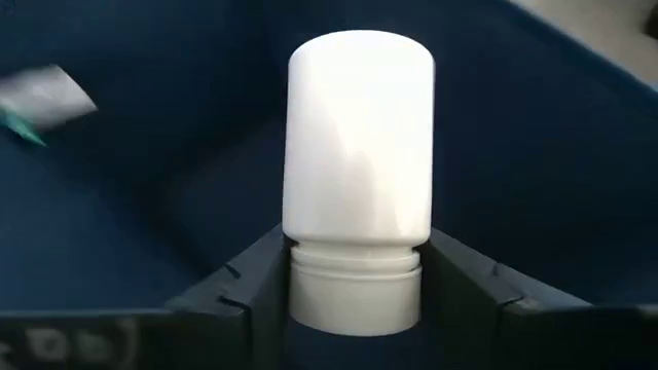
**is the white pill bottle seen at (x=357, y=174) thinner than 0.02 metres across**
No

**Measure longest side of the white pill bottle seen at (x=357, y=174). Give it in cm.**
7.5 centimetres

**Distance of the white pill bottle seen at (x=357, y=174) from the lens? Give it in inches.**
3.2 inches

